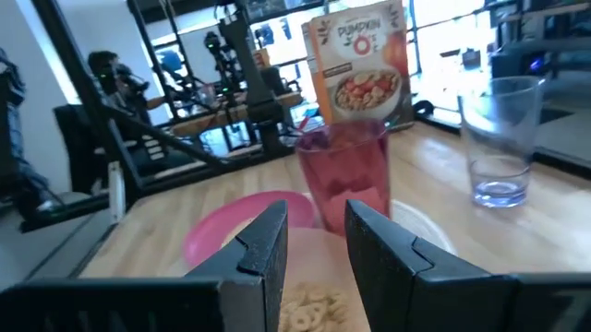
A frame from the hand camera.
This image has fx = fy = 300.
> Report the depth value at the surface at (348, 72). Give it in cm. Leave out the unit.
66.3
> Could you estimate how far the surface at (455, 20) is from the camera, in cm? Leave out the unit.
430.3
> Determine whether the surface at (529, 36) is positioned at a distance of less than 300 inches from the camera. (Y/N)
Y
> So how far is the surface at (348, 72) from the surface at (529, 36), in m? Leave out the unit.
4.080
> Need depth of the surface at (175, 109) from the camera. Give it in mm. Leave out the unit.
2055
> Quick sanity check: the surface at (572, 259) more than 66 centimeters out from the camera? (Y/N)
N
